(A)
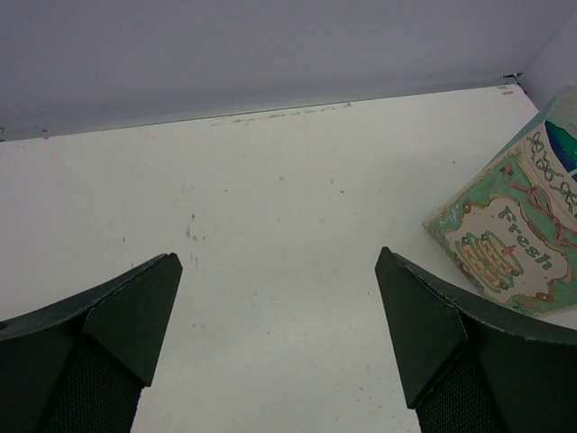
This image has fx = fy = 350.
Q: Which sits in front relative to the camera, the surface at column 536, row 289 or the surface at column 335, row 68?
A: The surface at column 536, row 289
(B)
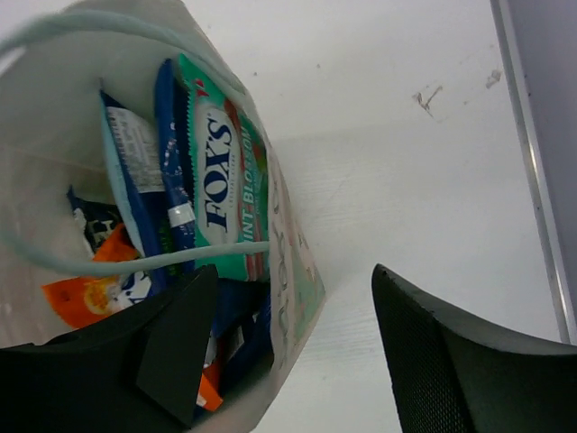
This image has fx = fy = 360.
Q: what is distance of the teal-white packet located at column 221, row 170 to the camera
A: 234 millimeters
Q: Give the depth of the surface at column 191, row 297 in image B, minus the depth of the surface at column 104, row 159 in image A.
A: -482 millimeters
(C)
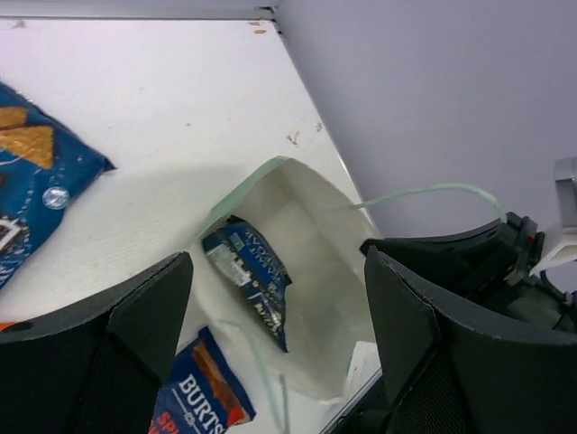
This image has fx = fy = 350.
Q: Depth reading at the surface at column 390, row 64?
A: 646 millimeters
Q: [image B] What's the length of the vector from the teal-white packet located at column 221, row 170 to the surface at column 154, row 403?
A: 171 millimeters
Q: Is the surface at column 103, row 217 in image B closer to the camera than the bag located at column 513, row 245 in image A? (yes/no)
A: Yes
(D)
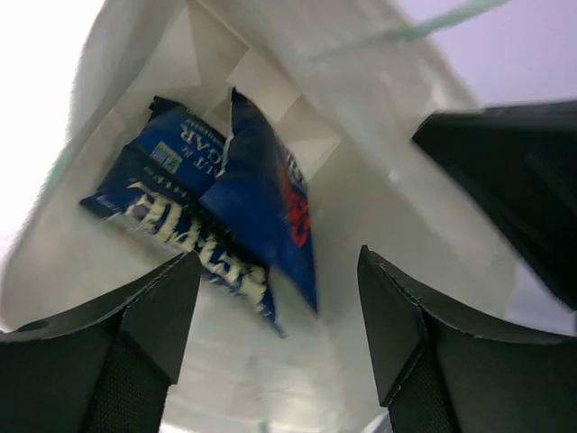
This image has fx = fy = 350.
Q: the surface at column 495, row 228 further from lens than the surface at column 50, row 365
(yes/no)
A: Yes
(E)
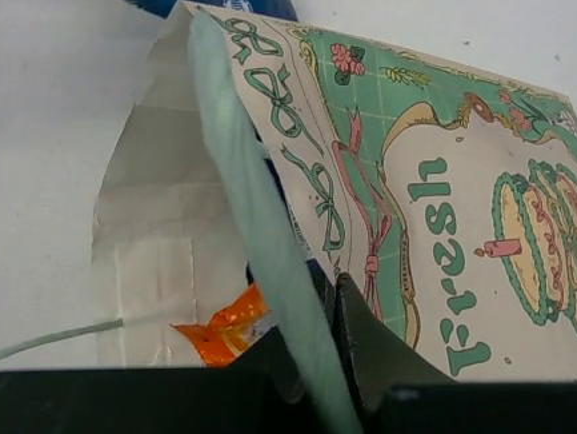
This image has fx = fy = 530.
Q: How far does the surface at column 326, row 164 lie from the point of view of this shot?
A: 161 millimeters
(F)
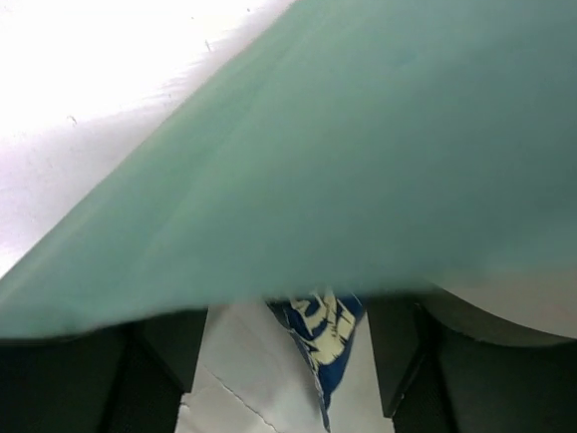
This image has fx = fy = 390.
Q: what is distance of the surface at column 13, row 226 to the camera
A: 222 millimeters
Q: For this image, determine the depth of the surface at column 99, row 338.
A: 77 millimeters
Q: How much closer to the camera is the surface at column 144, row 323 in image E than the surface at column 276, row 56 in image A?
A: 351 millimeters
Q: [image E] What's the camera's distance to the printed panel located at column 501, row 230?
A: 215 millimeters
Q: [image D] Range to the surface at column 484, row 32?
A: 447 millimeters
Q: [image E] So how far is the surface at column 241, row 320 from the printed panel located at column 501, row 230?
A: 135 millimeters
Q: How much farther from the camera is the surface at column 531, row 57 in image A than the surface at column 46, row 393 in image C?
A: 762 millimeters
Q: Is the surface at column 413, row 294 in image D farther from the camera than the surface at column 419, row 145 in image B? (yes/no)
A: No
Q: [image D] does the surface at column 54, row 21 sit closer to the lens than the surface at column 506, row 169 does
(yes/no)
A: No
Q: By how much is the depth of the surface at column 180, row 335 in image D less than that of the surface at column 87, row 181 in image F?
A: 104 millimeters
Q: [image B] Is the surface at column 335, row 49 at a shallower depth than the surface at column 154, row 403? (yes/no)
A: No
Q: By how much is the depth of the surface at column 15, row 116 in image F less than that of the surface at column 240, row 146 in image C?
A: 388 millimeters
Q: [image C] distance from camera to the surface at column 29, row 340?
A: 65 millimeters
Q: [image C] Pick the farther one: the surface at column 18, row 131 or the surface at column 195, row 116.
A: The surface at column 195, row 116
